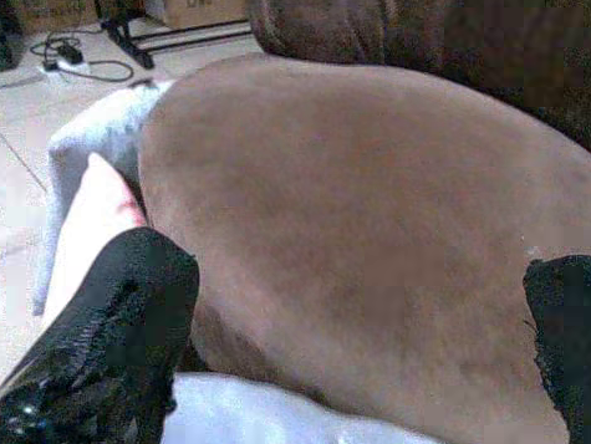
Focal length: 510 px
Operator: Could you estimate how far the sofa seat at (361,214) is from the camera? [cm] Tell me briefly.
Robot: About 42.8 centimetres from the camera.
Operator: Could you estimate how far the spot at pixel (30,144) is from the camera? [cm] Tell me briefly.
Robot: About 124.0 centimetres from the camera.
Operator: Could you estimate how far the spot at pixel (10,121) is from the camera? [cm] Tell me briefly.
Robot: About 133.1 centimetres from the camera.
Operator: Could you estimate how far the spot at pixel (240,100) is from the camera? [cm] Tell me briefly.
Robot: About 58.9 centimetres from the camera.
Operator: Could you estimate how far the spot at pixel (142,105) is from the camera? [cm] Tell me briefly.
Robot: About 71.3 centimetres from the camera.
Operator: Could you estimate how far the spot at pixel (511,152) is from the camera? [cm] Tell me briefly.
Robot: About 53.1 centimetres from the camera.
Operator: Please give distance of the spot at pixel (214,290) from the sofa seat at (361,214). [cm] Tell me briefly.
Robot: approx 13.7 centimetres
